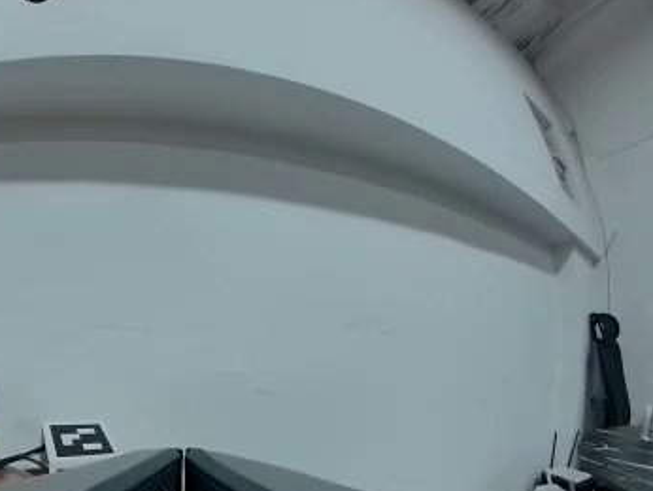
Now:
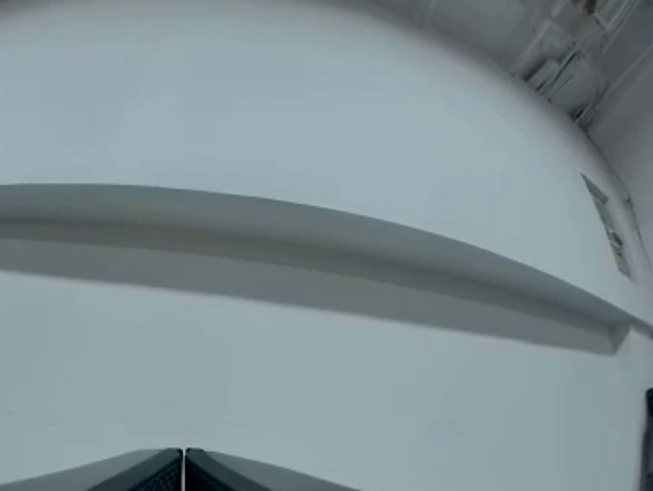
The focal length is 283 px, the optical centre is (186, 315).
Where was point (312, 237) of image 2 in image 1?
[188, 108]
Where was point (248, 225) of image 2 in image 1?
[109, 99]
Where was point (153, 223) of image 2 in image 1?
[9, 114]
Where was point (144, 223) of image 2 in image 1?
[0, 116]
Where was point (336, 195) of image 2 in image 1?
[205, 50]
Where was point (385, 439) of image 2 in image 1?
[290, 336]
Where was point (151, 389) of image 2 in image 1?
[7, 295]
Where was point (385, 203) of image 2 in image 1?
[269, 59]
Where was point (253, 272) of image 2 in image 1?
[121, 154]
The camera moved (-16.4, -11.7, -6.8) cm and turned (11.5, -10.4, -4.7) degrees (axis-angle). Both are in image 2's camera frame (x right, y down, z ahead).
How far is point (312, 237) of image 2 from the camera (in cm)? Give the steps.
Match in image 1: (188, 108)
Lens distortion: too large to triangulate
Depth ≈ 62.1 cm
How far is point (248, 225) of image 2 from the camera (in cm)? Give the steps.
Match in image 1: (109, 99)
Lens distortion: too large to triangulate
Depth ≈ 61.9 cm
